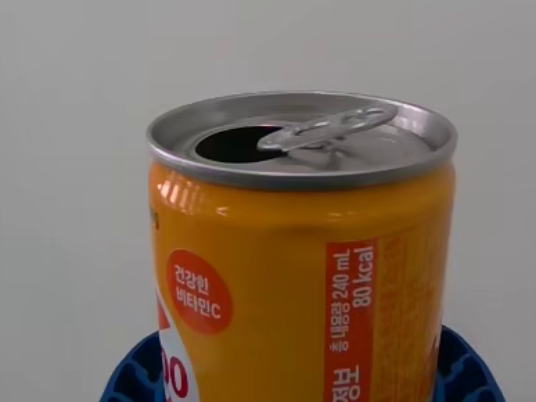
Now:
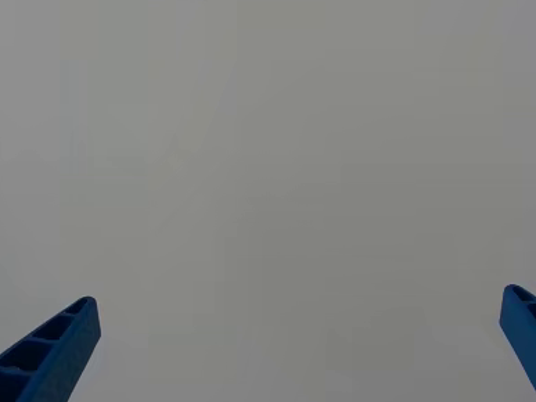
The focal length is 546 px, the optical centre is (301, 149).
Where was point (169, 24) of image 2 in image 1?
out of view
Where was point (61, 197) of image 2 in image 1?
[93, 119]
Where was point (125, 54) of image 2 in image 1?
out of view
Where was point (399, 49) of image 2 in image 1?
out of view
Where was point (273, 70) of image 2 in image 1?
out of view
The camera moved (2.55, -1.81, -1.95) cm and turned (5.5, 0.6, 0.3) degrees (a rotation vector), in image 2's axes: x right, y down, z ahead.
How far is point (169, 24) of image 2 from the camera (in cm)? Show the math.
Match in image 1: out of view, so can't triangulate
Depth ~ 32.5 cm
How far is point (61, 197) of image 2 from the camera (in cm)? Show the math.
Match in image 1: (93, 119)
Lens distortion: small
With the camera's turn undone = (93, 119) rotated by (-5.5, -0.6, -0.3) degrees = (87, 173)
Disparity in x = 87 - 61 = 26 px
Pixels from centre = 87 - 301 = -214 px
Depth = (focal length * move right - pixels from centre * move ahead) / disparity = (546 * 2.55 - (-214) * (-1.95)) / 26 = (1392.3 - 417.3) / 26 = 975 / 26 = 37.5 cm
